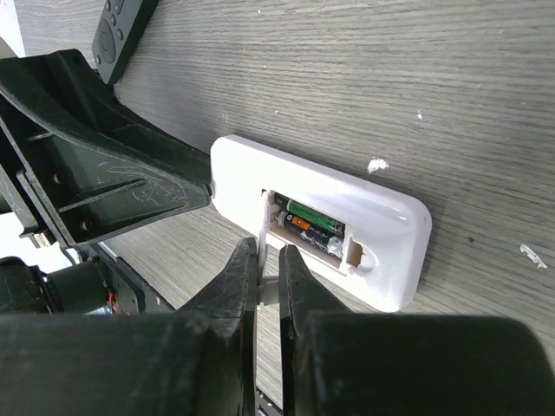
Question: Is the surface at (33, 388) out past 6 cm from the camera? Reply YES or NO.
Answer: NO

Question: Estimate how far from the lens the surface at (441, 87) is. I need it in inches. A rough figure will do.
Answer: 5

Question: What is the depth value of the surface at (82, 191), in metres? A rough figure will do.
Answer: 0.20

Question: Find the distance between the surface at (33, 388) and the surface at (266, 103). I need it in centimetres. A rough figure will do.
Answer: 18

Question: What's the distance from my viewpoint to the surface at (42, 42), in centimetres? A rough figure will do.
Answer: 46

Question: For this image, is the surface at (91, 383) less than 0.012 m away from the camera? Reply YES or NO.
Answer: NO

